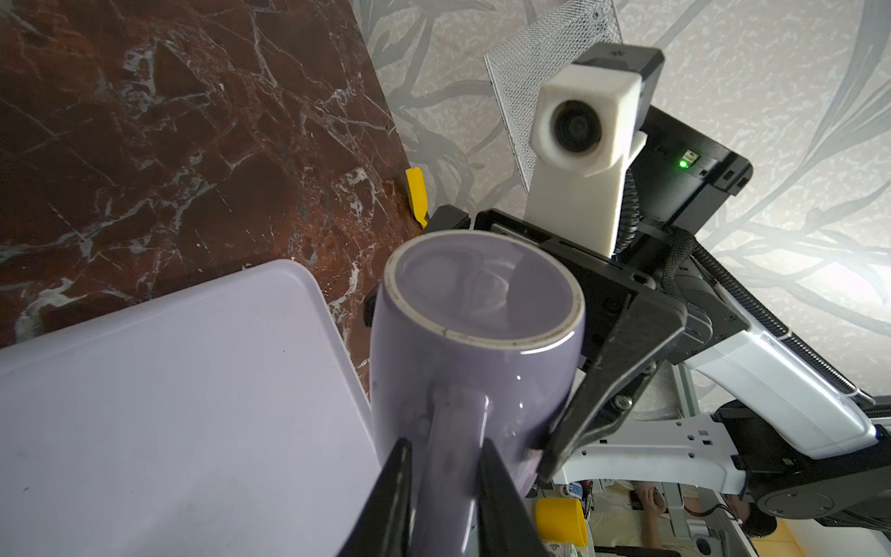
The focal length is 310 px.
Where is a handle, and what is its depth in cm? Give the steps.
Position in the image: (447, 494)
Edge pixels: (423, 469), (476, 477)
Size in the image = sqrt((476 - 423)**2 + (477 - 469)**2) = 54 px
True size ~ 1.3 cm
Distance = focal length * true size / size in the image = 310 * 1.3 / 54 = 7.5 cm
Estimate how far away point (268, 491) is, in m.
0.23
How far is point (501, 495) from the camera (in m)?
0.07
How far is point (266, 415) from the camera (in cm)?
24.7
